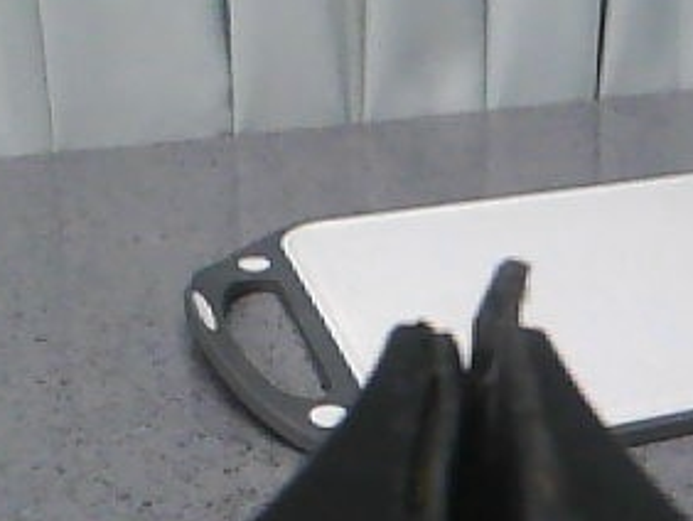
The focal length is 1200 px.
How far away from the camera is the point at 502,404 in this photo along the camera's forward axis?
0.354 ft

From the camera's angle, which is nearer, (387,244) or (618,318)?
(618,318)

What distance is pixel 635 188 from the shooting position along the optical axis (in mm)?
701

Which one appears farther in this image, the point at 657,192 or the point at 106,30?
the point at 106,30

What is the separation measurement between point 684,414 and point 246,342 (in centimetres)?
19.6

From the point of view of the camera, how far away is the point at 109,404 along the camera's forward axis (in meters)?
0.512

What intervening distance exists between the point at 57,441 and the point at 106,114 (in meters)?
0.354

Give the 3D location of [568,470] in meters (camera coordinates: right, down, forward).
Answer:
(0.017, 0.016, 0.092)

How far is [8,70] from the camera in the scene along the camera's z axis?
77.3cm

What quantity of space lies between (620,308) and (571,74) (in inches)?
14.43

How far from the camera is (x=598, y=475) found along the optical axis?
0.091m

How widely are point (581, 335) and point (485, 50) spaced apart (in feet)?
1.247

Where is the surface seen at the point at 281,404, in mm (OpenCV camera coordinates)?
(-25, 56, 487)

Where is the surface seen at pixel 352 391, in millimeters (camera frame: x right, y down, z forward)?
(3, 53, 498)

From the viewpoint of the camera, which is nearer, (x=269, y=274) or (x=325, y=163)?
(x=269, y=274)

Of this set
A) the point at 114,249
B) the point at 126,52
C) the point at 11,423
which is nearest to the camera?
the point at 11,423

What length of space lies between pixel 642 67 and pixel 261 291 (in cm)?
43.6

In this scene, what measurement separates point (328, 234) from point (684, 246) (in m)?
0.189

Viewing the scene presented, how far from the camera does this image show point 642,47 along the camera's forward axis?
2.933ft

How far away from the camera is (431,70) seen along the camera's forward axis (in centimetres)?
85.8

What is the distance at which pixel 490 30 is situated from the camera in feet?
2.811

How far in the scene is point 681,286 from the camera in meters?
0.580

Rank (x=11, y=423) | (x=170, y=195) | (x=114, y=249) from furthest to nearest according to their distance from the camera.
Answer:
(x=170, y=195)
(x=114, y=249)
(x=11, y=423)
